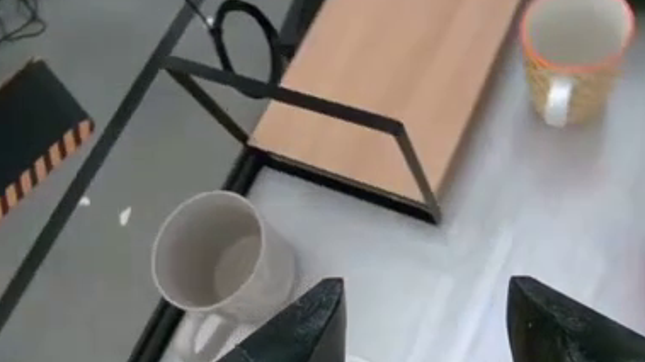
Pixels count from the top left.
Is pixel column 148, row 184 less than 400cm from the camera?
yes
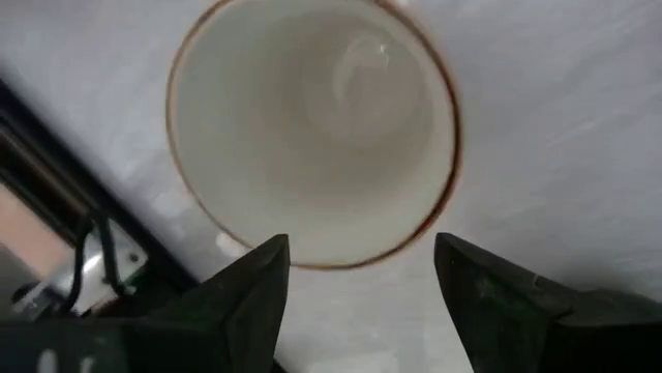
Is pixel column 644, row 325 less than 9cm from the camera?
yes
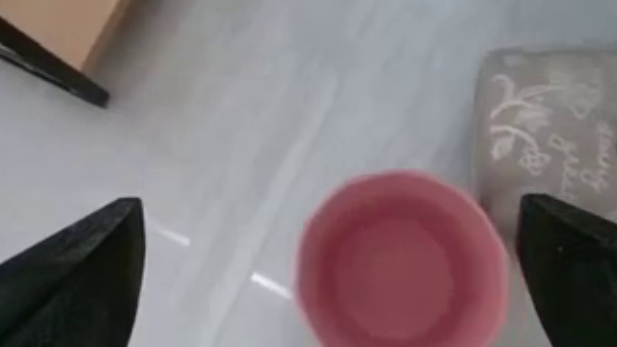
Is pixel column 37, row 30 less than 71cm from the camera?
yes
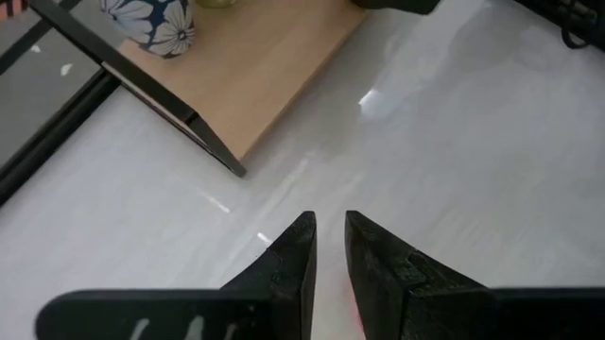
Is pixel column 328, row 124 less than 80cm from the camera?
yes
